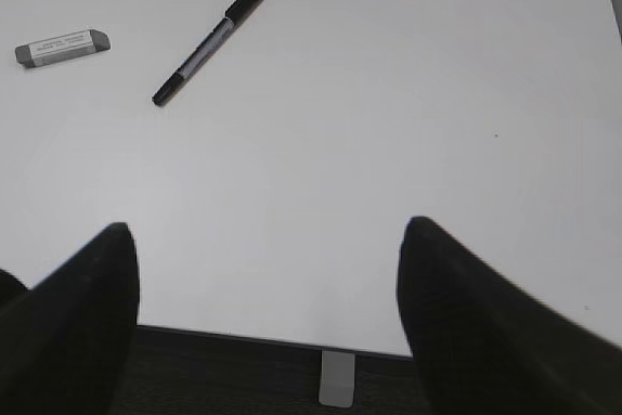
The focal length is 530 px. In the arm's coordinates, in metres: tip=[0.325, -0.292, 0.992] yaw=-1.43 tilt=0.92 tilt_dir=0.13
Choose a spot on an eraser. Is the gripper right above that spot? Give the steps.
Eraser: pixel (61, 48)
Where the gripper would land: (262, 370)
Error right in the picture ~ -0.146 m
Error up in the picture ~ 0.218 m
Picture right, in the arm's axes = (cos(yaw), sin(yaw)) = (cos(-1.43), sin(-1.43)) = (0.140, -0.990)
Picture up, in the arm's axes = (-sin(yaw), cos(yaw)) = (0.990, 0.140)
Move = error right * picture right + error up * picture up = -0.146 * (0.140, -0.990) + 0.218 * (0.990, 0.140) = (0.195, 0.175) m
Target = tip + move = (0.325, -0.292) + (0.195, 0.175) = (0.520, -0.117) m
Distance to move = sqrt(0.195**2 + 0.175**2) = 0.262 m
Lined up (within 0.02 m)? 0.262 >= 0.02, so no
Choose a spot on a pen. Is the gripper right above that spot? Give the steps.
Pen: pixel (208, 44)
Where the gripper would land: (262, 370)
Error right in the picture ~ -0.040 m
Error up in the picture ~ 0.225 m
Picture right, in the arm's axes = (cos(yaw), sin(yaw)) = (cos(-1.43), sin(-1.43)) = (0.140, -0.990)
Picture up, in the arm's axes = (-sin(yaw), cos(yaw)) = (0.990, 0.140)
Move = error right * picture right + error up * picture up = -0.040 * (0.140, -0.990) + 0.225 * (0.990, 0.140) = (0.217, 0.071) m
Target = tip + move = (0.325, -0.292) + (0.217, 0.071) = (0.542, -0.221) m
Distance to move = sqrt(0.217**2 + 0.071**2) = 0.228 m
Lined up (within 0.02 m)? 0.228 >= 0.02, so no
